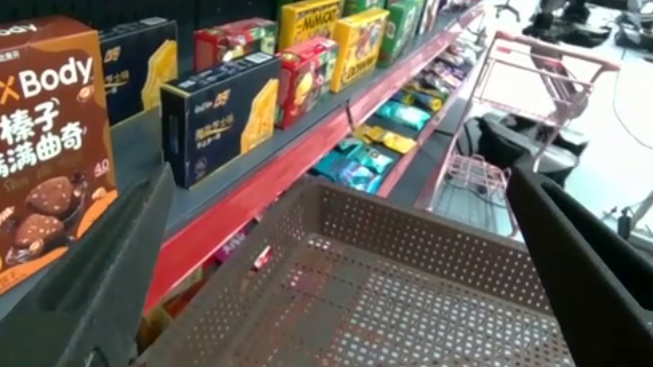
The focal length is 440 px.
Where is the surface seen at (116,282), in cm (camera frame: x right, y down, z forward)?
(-4.2, 2.0, 8.6)

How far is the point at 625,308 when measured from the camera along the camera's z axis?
0.077 metres

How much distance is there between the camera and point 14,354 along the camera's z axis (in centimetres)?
6.6

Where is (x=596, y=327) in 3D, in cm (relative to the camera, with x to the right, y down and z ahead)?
(5.1, 2.8, 8.4)

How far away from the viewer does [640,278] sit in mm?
83

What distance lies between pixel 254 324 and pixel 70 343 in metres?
0.471

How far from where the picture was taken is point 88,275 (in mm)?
83

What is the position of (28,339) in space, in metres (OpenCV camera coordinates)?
(-0.048, 0.025, 0.068)

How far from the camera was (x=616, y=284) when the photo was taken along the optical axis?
80 millimetres

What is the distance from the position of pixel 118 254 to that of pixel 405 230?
1.911 feet

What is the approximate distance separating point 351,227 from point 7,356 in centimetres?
61.9

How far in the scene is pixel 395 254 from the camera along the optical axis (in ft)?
2.174

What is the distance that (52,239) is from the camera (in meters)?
0.334

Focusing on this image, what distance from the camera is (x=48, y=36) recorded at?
0.279 meters

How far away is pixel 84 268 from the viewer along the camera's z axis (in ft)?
0.278

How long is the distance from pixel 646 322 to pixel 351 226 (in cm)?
60.5
